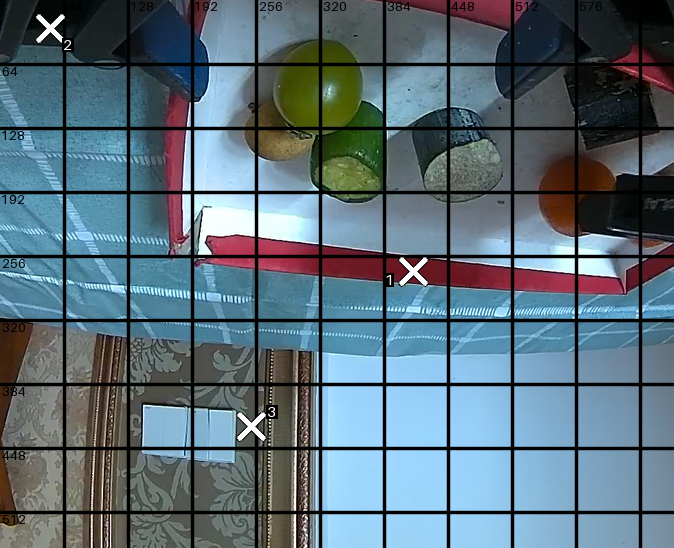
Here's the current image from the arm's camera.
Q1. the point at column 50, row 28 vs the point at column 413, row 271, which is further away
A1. The point at column 413, row 271

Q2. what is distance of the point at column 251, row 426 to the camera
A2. 82.1 cm

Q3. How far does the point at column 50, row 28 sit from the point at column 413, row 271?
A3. 27.0 cm

